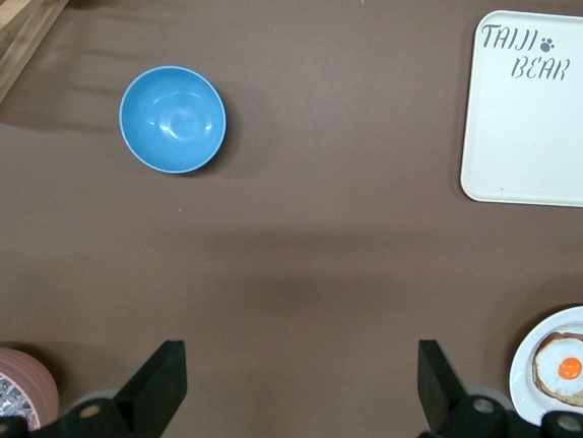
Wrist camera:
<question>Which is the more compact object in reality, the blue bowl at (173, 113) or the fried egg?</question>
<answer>fried egg</answer>
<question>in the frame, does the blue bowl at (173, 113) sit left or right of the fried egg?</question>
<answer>left</answer>
